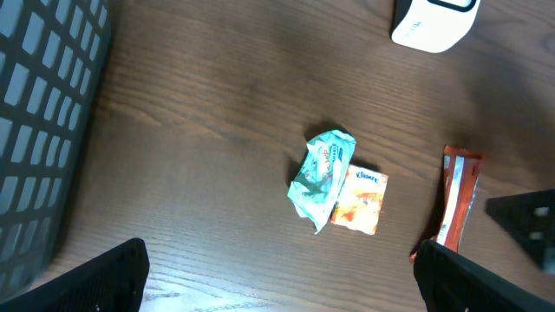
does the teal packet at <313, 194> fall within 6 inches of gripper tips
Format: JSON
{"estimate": false}
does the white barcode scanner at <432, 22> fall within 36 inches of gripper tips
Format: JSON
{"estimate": true}
